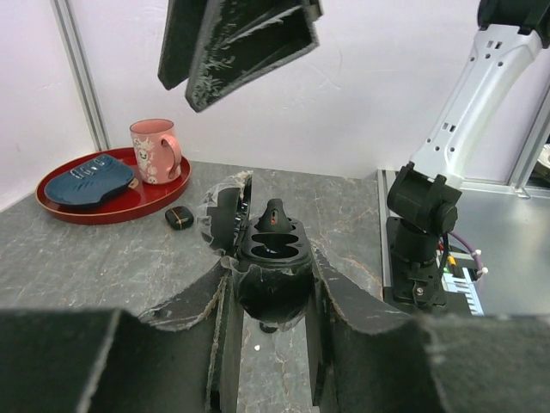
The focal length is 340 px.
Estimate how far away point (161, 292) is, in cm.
47.4
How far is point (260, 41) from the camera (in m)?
0.196
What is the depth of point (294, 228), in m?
0.150
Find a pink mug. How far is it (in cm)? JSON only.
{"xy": [157, 150], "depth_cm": 66.8}
